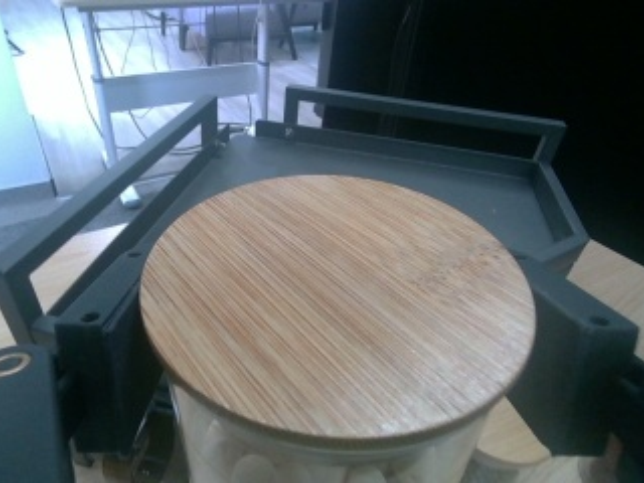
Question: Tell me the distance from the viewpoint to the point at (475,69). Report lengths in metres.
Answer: about 1.210 m

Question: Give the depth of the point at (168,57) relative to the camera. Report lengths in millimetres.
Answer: about 2638 mm

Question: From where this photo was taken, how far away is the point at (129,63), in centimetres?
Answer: about 221.8 cm

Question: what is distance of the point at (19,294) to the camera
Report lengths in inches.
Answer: about 6.4 in

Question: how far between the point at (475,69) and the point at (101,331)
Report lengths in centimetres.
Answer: about 131.9 cm

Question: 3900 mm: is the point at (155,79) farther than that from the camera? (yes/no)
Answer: no

